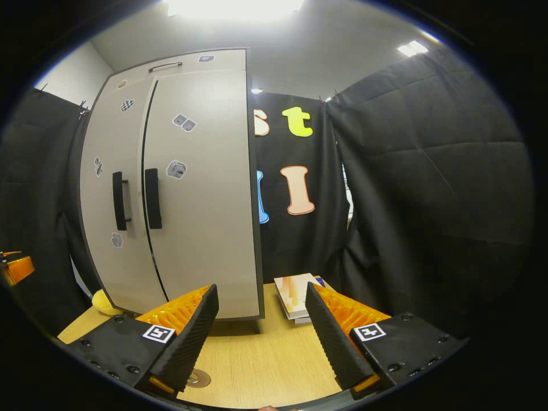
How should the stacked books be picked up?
Grip them firmly by the sides, keeping them level

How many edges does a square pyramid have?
A square pyramid has eight edges.

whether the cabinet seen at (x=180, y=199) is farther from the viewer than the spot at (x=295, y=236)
nope

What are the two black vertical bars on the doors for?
Pulling the doors open

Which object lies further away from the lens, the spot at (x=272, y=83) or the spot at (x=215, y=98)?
the spot at (x=272, y=83)

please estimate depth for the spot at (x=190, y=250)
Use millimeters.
347 millimetres

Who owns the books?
Can't tell from the photo

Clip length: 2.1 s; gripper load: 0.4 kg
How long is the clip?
The clip is 2.1 s long.

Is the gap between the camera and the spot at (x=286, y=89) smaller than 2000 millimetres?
yep

